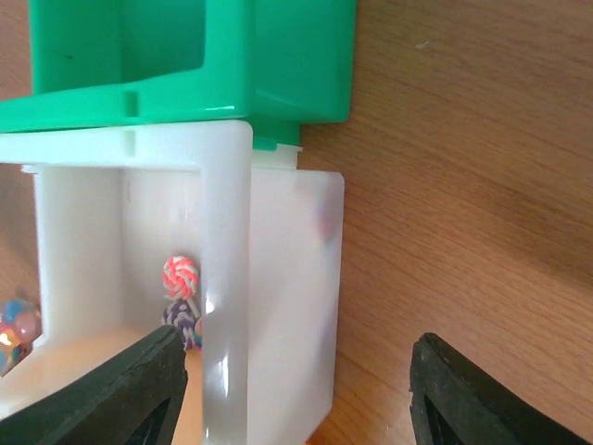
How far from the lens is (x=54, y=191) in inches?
7.40

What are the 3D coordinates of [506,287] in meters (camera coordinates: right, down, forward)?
(0.069, 0.022, 0.119)

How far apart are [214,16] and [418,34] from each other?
84mm

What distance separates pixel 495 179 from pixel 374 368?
85mm

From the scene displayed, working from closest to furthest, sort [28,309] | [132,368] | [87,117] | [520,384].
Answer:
1. [132,368]
2. [87,117]
3. [520,384]
4. [28,309]

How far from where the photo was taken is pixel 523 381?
0.119 m

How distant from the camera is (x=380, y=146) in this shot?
0.137 meters

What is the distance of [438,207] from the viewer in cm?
12.8

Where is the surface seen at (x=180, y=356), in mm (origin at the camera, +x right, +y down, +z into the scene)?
(-29, 33, 89)

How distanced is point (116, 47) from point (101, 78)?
20mm

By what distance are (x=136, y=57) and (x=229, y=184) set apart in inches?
6.54

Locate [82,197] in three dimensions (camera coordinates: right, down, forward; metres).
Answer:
(-0.117, -0.013, 0.196)

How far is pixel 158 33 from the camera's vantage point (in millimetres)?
189

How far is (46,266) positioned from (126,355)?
152 mm

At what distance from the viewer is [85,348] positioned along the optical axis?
0.195 m

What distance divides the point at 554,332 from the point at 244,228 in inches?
4.09

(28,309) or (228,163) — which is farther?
(28,309)

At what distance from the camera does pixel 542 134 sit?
0.360 ft

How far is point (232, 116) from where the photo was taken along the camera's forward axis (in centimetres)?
7.4

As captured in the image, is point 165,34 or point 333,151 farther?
point 165,34

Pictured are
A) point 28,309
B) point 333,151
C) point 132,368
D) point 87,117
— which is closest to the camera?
point 132,368

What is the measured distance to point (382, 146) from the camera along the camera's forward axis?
0.137 m

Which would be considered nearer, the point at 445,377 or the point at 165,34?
the point at 445,377
